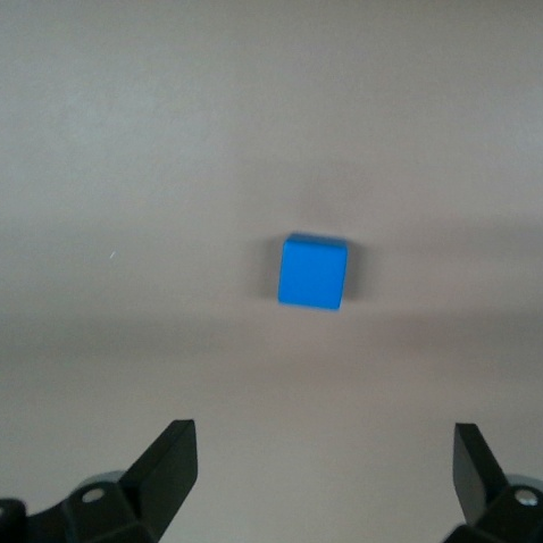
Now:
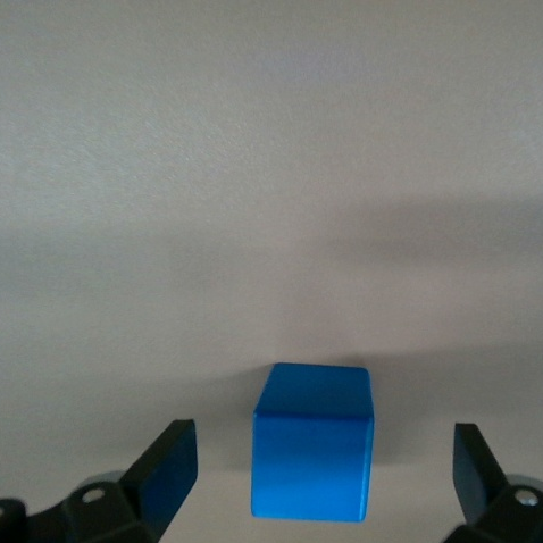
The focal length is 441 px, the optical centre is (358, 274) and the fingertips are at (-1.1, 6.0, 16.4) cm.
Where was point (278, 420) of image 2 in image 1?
[298, 245]
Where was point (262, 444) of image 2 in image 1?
[288, 258]
